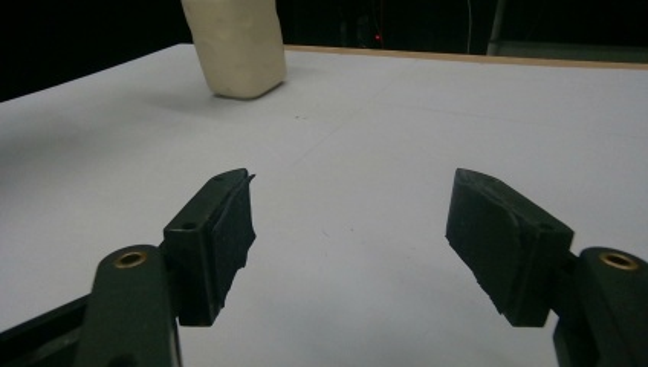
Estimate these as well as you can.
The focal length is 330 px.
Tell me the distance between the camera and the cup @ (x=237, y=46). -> 34.1 centimeters
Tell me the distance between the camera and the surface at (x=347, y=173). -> 24.4 centimeters
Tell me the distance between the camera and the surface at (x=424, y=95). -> 34.0 centimeters
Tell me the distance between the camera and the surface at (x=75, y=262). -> 19.9 centimeters
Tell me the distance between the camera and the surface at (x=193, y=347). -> 14.8 centimeters
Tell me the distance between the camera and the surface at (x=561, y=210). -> 19.3 centimeters
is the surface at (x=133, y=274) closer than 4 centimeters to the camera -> no
